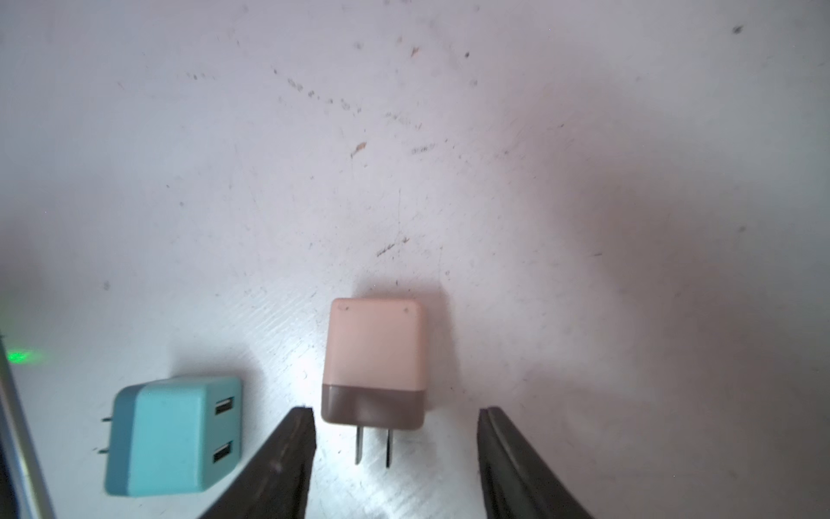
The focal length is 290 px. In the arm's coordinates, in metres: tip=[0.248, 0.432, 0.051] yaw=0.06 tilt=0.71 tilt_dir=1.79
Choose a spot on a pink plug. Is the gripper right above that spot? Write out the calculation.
Pink plug: at (375, 350)
Spot straight below the gripper: (409, 415)
Gap right in the image ≈ -0.014 m
Gap up in the image ≈ 0.022 m
Image right, in the arm's axes = (cos(yaw), sin(yaw)) = (cos(0.06), sin(0.06)) = (0.998, 0.060)
Image up, in the arm's axes = (-sin(yaw), cos(yaw)) = (-0.060, 0.998)
Move = gap right * image right + gap up * image up = -0.014 * (0.998, 0.060) + 0.022 * (-0.060, 0.998) = (-0.015, 0.021) m
Goal = tip + move = (0.248, 0.432) + (-0.015, 0.021) = (0.233, 0.453) m
Distance to move = sqrt((-0.015)^2 + 0.021^2) = 0.026 m
Lined up (within 0.02 m)? 0.026 >= 0.02, so no
